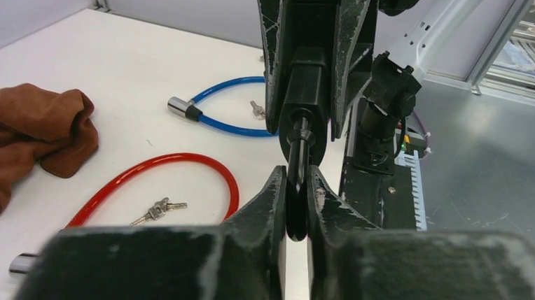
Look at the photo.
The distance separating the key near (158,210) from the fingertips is 12.4 inches.
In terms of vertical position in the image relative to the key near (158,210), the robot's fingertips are further up.
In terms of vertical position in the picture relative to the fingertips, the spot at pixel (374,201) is further down.
